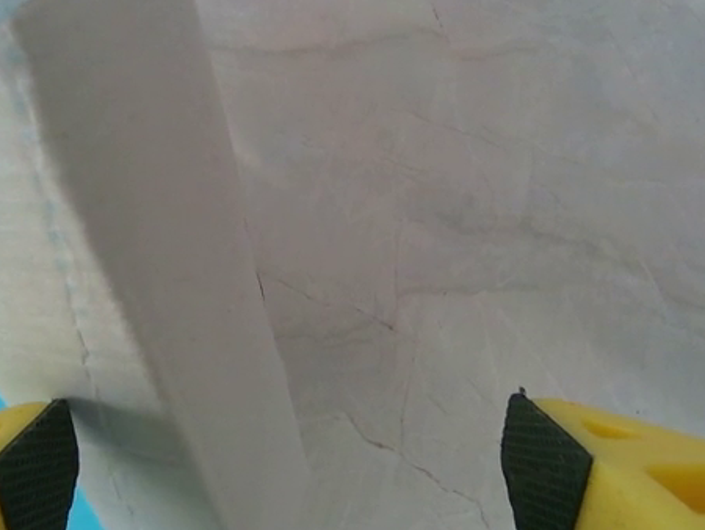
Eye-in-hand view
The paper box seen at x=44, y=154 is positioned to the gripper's left.
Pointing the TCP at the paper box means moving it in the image up.
